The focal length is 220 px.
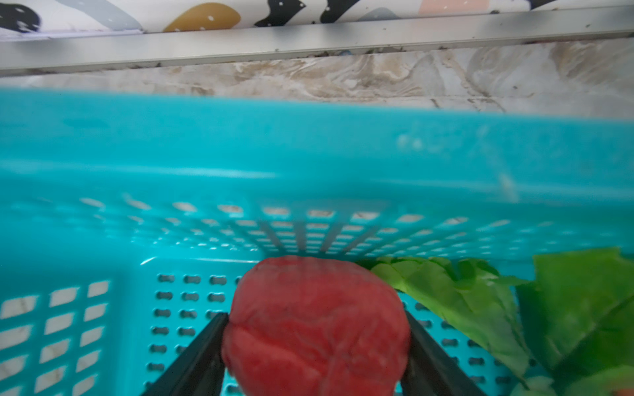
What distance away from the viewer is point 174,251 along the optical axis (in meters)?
0.12

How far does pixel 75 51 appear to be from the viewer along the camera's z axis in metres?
0.16

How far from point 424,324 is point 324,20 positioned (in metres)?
0.21

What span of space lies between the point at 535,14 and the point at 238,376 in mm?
304

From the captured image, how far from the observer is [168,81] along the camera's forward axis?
5.84 inches

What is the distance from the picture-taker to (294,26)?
17.7 centimetres

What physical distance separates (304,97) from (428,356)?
140 mm

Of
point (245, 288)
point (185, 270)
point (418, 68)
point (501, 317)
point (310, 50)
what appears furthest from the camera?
point (310, 50)

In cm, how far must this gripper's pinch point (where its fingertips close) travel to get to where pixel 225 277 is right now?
6.4

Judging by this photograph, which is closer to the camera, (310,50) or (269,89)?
(269,89)

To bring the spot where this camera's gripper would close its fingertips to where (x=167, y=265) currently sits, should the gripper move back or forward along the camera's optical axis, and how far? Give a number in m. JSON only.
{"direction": "forward", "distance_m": 0.036}

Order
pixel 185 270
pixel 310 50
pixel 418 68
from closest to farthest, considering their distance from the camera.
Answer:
pixel 185 270 < pixel 418 68 < pixel 310 50

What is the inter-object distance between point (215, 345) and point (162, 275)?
0.272ft

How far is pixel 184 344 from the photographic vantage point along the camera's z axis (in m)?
0.13

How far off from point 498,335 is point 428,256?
48mm

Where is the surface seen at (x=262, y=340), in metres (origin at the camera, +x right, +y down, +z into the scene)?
(-0.017, 0.047, 0.077)

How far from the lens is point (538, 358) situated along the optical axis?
0.11 metres

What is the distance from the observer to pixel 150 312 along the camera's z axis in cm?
12.7

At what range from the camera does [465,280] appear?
0.359 feet

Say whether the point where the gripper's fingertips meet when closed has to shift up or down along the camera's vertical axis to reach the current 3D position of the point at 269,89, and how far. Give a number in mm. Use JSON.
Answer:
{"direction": "up", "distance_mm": 117}

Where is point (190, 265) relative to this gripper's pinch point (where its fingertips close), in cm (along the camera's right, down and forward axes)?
(-7.1, -1.2, 3.7)

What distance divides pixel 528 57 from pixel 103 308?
0.30 meters

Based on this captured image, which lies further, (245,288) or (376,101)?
(376,101)

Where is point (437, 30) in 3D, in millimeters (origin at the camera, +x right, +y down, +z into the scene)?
(99, -123, 176)

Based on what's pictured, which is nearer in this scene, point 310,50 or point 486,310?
point 486,310

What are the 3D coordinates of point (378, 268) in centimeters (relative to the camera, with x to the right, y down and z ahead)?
(3.6, 3.8, 12.3)

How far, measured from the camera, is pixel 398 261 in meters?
0.12
